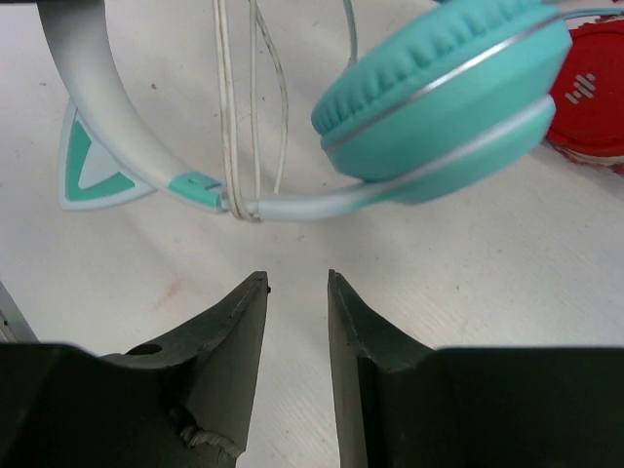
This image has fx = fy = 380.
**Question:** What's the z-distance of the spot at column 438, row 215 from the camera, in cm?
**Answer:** 27.2

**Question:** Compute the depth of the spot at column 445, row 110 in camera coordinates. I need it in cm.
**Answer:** 10.9

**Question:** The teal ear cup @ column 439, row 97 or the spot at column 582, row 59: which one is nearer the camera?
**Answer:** teal ear cup @ column 439, row 97

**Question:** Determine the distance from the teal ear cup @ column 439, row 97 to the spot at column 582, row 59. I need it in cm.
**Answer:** 17.9

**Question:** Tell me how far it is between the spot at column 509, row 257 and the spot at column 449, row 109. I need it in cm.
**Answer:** 18.3

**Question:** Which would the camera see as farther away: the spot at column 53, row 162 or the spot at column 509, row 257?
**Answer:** spot at column 53, row 162

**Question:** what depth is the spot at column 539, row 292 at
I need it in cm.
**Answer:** 24.9

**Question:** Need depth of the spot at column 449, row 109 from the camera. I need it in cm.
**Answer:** 10.9

